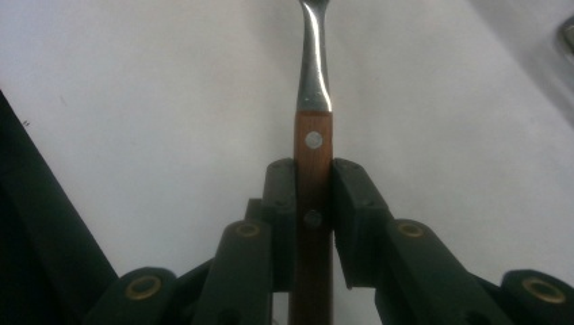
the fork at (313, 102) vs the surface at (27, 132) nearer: the fork at (313, 102)
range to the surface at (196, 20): 150 mm
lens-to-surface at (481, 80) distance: 146 mm
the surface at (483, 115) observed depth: 144 mm
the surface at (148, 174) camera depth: 140 mm
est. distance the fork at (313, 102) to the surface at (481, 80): 109 mm
